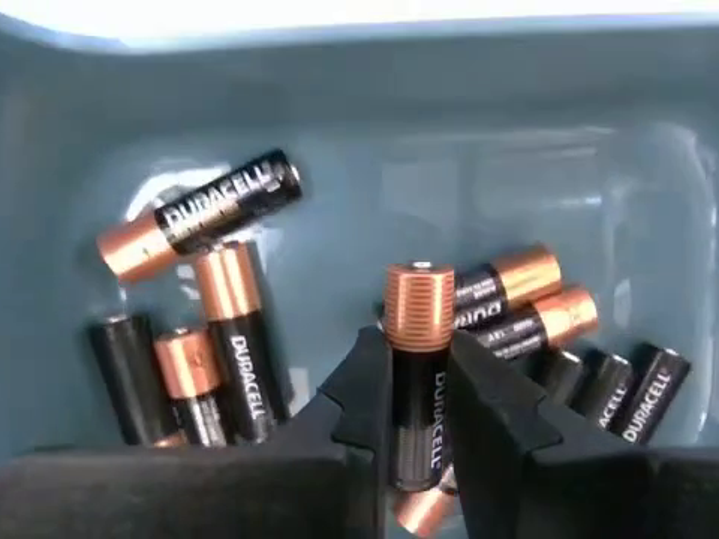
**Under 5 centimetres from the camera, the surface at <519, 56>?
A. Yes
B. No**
B. No

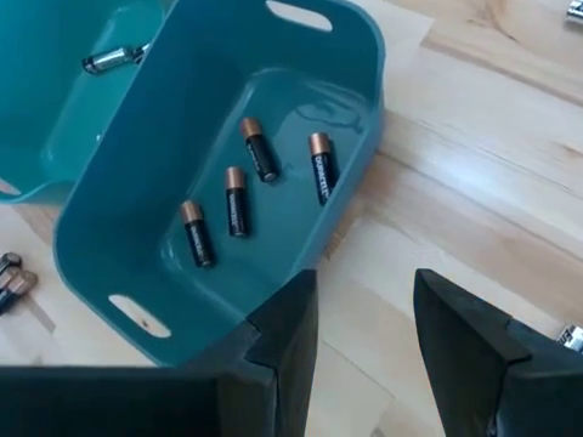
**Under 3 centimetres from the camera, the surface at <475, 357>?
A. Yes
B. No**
B. No

